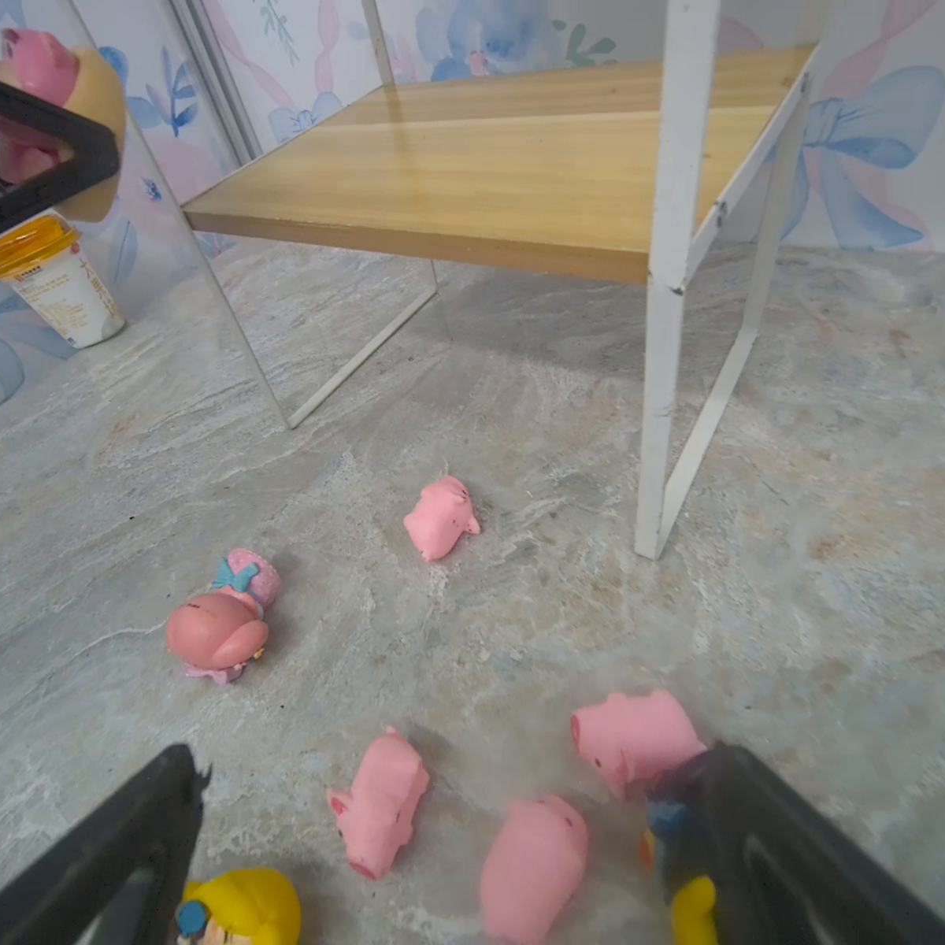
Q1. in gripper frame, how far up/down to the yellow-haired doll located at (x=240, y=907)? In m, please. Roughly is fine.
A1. 0.12 meters down

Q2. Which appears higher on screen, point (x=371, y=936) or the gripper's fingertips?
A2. the gripper's fingertips

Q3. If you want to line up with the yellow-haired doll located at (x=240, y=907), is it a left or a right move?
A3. left

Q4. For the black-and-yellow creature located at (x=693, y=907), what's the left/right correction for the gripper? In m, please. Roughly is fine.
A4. 0.07 meters to the right

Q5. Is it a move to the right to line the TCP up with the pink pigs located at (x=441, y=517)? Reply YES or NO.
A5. NO

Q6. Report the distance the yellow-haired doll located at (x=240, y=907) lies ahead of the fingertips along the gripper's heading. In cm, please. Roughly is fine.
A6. about 4 centimeters

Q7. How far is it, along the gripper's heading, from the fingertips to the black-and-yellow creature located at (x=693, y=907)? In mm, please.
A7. about 27 millimeters

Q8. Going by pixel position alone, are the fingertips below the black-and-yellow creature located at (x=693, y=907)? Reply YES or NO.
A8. NO

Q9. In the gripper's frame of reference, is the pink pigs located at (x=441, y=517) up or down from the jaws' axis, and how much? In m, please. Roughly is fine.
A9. 0.06 meters down

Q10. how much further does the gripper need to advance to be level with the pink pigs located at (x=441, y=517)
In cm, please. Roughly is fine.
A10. about 19 centimeters

